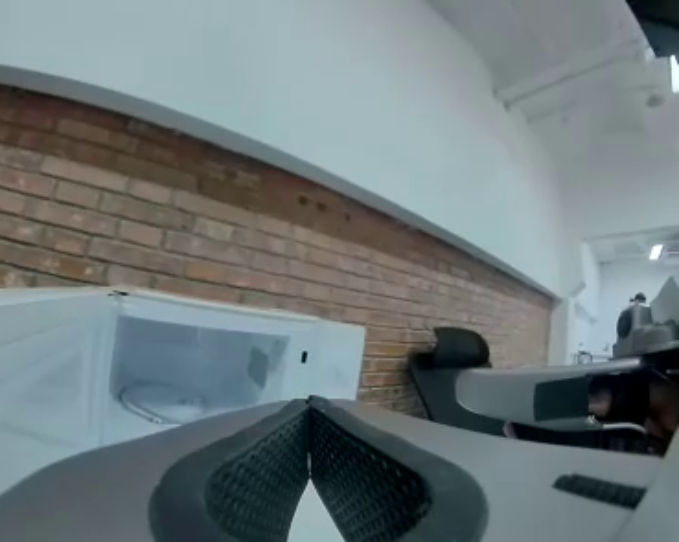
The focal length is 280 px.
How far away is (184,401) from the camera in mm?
476

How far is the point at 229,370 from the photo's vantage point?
2.034 feet

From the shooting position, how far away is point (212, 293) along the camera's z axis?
2.300 ft

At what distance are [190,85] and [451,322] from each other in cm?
147.1

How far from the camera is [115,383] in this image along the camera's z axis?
16.49 inches

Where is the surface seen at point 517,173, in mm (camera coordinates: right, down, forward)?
(1296, -676, 1806)

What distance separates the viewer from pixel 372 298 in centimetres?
106.5

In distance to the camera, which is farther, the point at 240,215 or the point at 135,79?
the point at 240,215

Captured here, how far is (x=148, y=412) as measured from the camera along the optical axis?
389 mm

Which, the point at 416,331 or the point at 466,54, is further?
the point at 466,54

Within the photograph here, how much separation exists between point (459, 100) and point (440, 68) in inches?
7.74

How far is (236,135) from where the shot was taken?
0.629 meters

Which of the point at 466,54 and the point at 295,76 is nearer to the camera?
the point at 295,76

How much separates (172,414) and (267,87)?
826 millimetres

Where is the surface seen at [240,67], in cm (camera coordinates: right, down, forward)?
(-25.5, -56.1, 61.7)

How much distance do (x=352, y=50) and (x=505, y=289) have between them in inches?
69.44

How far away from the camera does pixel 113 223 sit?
0.551 meters

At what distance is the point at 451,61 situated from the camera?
1383mm

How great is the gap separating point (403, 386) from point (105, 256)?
3.870 feet

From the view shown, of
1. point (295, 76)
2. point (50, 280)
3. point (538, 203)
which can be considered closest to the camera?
point (50, 280)

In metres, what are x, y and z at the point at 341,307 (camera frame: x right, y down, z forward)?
(0.008, 0.128, 0.968)

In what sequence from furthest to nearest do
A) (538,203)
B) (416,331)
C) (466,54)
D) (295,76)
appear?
(538,203), (466,54), (416,331), (295,76)

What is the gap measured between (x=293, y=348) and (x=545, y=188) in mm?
2859
